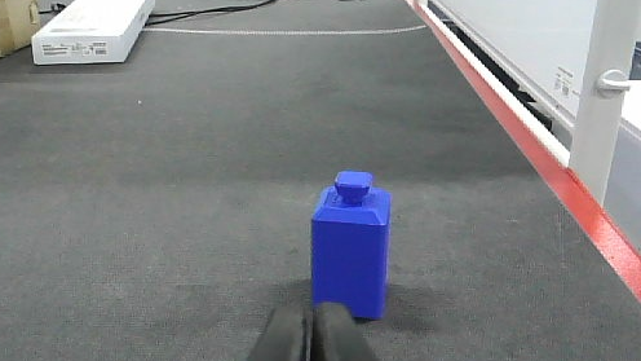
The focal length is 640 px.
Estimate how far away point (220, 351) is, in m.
0.384
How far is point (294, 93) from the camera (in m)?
0.890
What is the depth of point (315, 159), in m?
0.666
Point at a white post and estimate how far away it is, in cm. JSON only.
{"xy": [601, 32], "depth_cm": 57.0}
